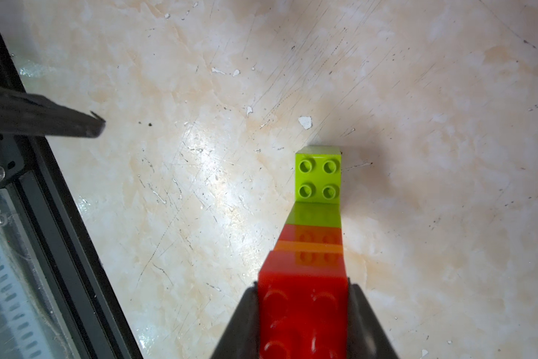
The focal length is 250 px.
### Report the depth value at the top red brick at (302,320).
8.7 cm.

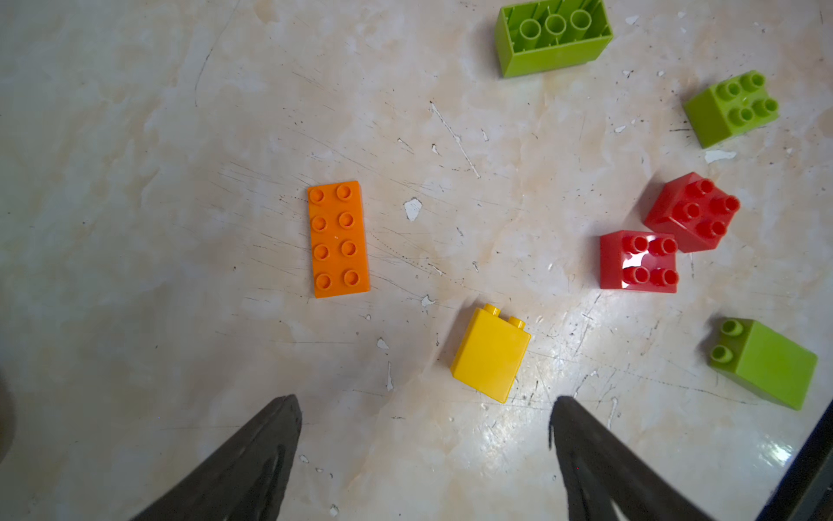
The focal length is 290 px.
### Report the depth value at the yellow brick at (490,356).
16.1 cm.

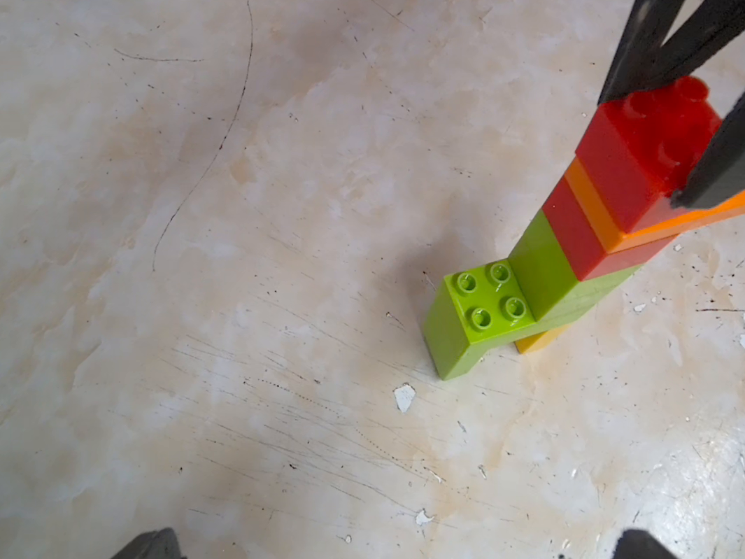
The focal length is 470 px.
### Report the depth value at the top red brick at (640,145).
13.2 cm.

